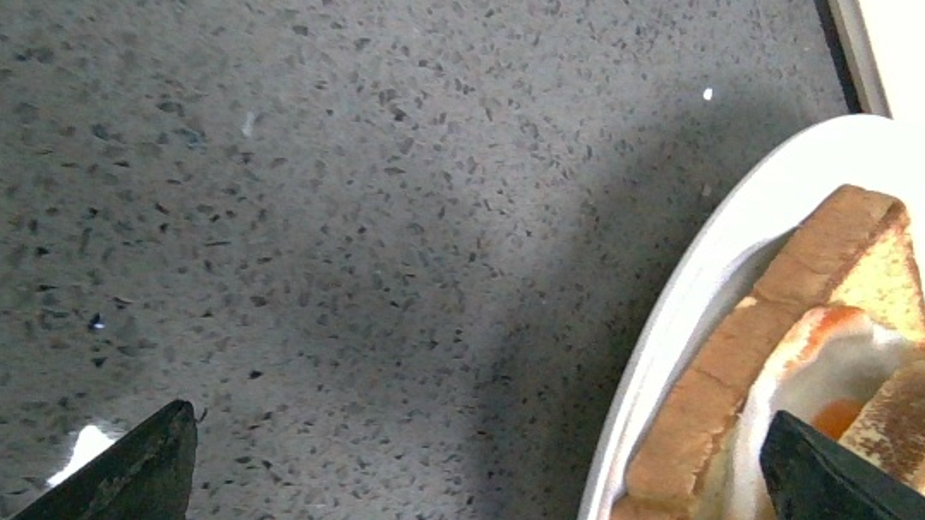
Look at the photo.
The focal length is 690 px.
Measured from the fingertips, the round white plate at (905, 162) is 18 cm away.
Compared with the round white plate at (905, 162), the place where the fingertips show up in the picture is lower.
